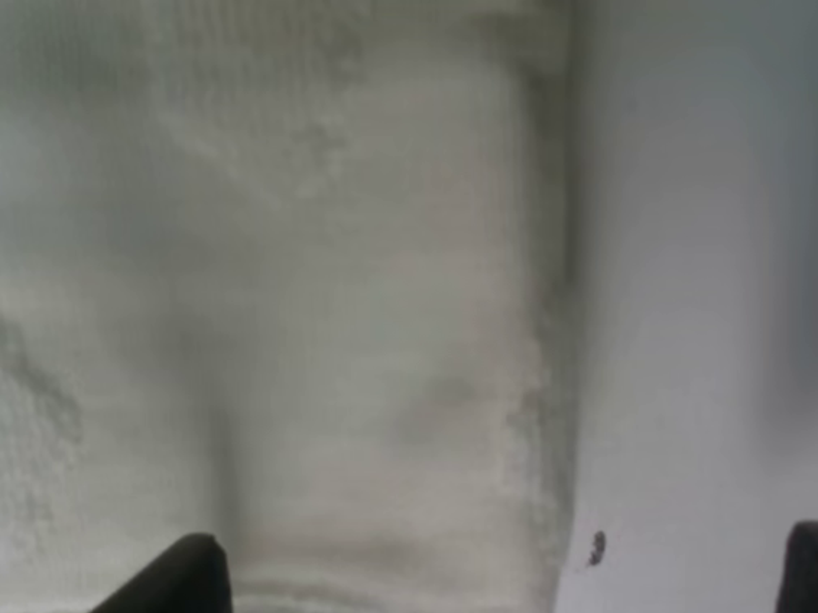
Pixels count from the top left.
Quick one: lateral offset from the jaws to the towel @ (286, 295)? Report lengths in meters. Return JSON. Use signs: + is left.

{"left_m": 0.029}

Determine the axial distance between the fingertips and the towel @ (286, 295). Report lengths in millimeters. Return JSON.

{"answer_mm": 13}

